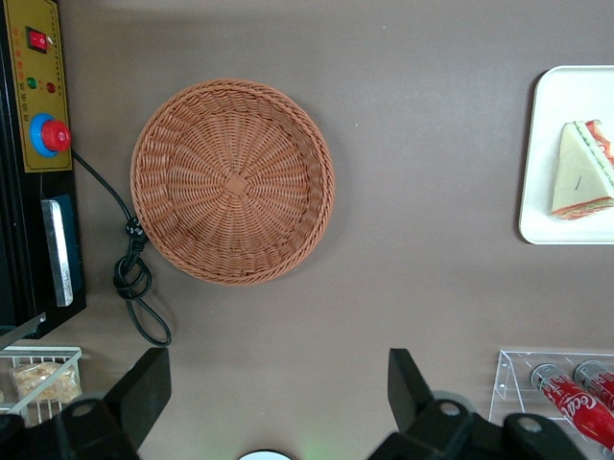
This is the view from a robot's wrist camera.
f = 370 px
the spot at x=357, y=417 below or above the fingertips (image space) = below
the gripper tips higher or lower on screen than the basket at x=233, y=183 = lower
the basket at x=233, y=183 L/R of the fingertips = left
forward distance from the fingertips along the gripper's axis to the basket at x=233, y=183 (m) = 0.42
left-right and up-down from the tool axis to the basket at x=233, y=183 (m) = left 0.10; up 0.06
